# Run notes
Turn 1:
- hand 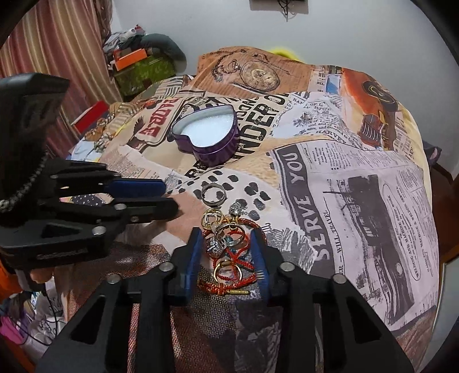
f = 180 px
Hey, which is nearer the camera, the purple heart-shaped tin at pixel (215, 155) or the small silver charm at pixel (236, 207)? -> The small silver charm
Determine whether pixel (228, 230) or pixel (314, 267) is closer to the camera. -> Pixel (314, 267)
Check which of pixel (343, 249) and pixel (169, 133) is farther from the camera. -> Pixel (169, 133)
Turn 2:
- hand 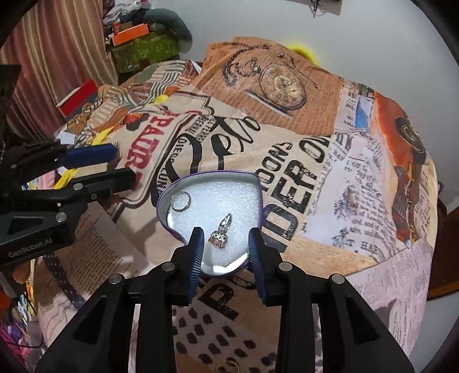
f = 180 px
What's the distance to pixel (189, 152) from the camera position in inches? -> 8.4 in
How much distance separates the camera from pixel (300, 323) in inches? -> 1.8 in
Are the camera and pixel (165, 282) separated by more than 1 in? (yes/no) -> Yes
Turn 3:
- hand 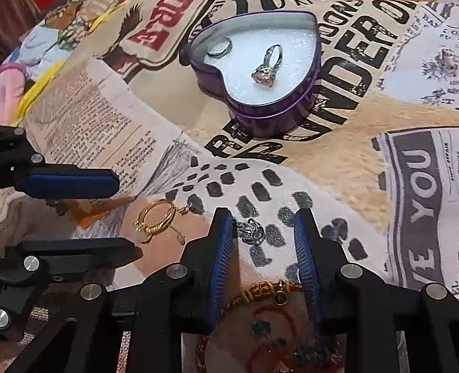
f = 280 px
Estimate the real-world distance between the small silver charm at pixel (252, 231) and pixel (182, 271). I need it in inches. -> 2.0 in
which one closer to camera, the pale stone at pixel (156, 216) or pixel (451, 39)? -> The pale stone at pixel (156, 216)
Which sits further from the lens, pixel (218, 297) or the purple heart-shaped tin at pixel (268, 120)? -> The purple heart-shaped tin at pixel (268, 120)
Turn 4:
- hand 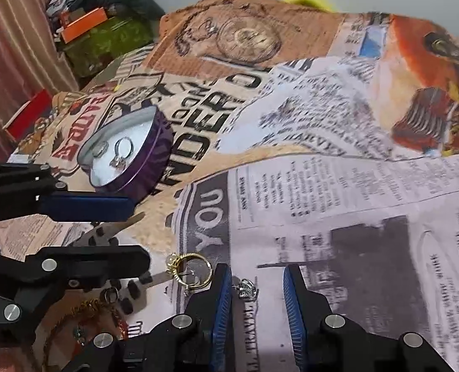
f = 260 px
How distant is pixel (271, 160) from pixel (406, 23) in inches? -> 23.0 in
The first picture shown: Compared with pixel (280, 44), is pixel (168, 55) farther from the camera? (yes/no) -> Yes
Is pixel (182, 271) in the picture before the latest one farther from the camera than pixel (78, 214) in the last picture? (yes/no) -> No
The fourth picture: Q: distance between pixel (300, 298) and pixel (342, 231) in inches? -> 2.6 in
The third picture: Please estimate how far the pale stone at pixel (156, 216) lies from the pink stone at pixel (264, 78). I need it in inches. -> 4.3 in
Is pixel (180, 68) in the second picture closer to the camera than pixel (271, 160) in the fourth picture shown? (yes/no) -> No
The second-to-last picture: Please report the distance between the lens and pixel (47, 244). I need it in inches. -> 4.0 in
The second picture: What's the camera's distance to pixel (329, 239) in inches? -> 6.1 in
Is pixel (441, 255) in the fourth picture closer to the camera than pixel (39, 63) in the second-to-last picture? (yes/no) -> Yes
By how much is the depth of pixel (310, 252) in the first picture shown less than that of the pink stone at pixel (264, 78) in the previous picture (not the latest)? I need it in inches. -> 2.2 in
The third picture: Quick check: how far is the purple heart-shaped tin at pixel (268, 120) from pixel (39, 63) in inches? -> 27.7 in
